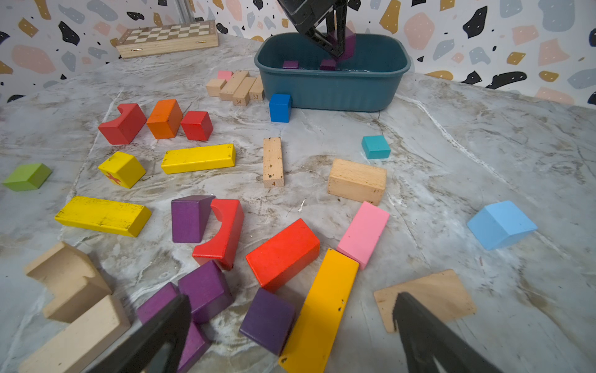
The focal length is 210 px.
**the purple brick at pixel (191, 209) or the purple cube at pixel (265, 327) nearer to camera
Reply in plain English.**
Going with the purple cube.

**the teal cube at pixel (375, 145) broader than 0.05 m**
Nope

**Is the purple cube at pixel (265, 327)'s width under 0.013 m?**
Nope

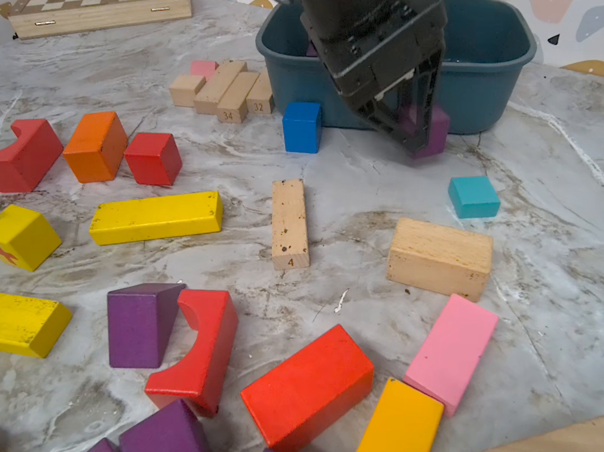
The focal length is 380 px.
**the teal cube at pixel (473, 193) or the purple brick at pixel (142, 307) nearer to camera
Reply in plain English.**
Going with the purple brick.

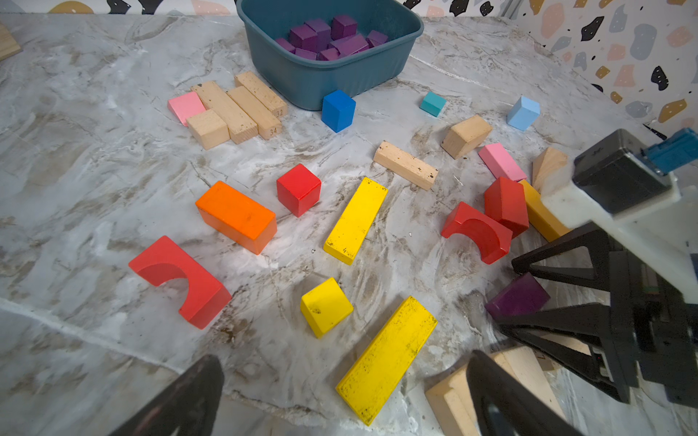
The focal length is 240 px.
**the blue cube at pixel (524, 112) or the purple bar at pixel (522, 298) nearer to camera
Reply in plain English.**
Going with the purple bar.

